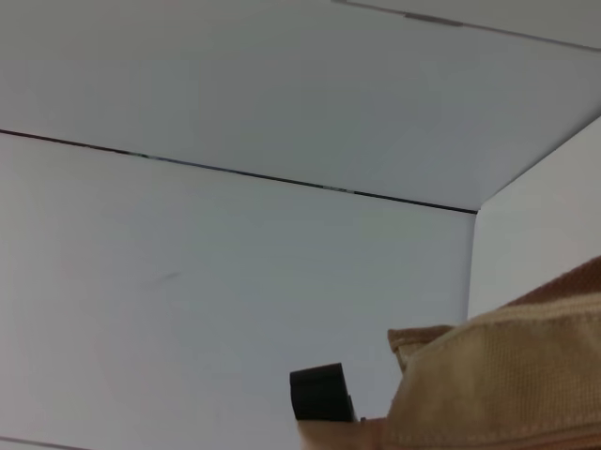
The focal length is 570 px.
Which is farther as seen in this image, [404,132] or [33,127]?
[33,127]

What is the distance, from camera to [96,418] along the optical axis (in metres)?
0.731

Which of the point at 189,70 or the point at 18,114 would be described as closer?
the point at 189,70

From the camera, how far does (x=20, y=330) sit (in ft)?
2.456

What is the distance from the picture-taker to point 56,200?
791 mm

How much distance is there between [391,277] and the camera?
801 mm

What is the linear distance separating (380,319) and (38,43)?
0.529 meters

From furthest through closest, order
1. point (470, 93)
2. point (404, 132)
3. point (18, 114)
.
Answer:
point (18, 114) → point (404, 132) → point (470, 93)

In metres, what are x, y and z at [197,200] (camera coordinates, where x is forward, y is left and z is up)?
(0.805, 0.154, 0.037)

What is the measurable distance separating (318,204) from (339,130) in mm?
186

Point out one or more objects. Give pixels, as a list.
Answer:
- bag (507,374)

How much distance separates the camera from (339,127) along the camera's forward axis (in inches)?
25.29

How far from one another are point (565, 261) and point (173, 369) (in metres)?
0.494

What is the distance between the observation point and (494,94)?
0.537m

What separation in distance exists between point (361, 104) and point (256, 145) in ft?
0.590

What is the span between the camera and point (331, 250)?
804 mm

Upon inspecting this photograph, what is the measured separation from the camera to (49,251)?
2.541ft

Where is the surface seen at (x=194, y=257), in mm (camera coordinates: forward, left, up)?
(787, 155, -43)
